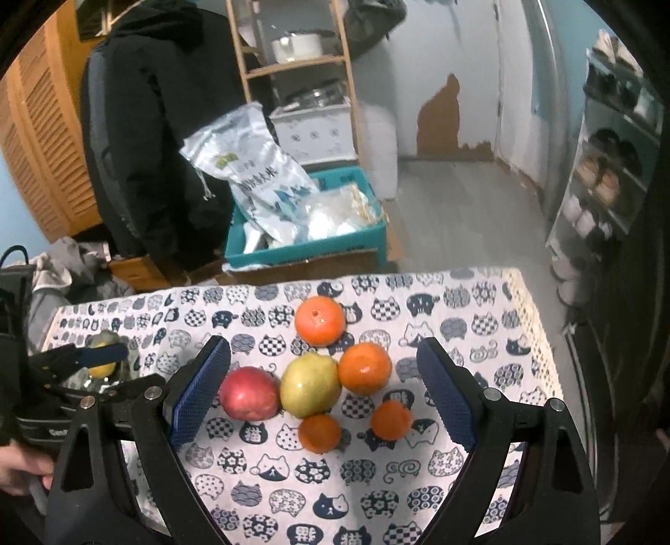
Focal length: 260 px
depth check: the surface at (x=306, y=243) beyond the surface at (x=340, y=84)?
no
The surface at (x=204, y=382) or the surface at (x=347, y=55): which one is nearer the camera?
the surface at (x=204, y=382)
From the camera's viewpoint, is the surface at (x=132, y=124) closer in than the surface at (x=293, y=157)?
yes
What's the depth of the surface at (x=189, y=345) in this frame? Don't use digits.
thirty-six centimetres
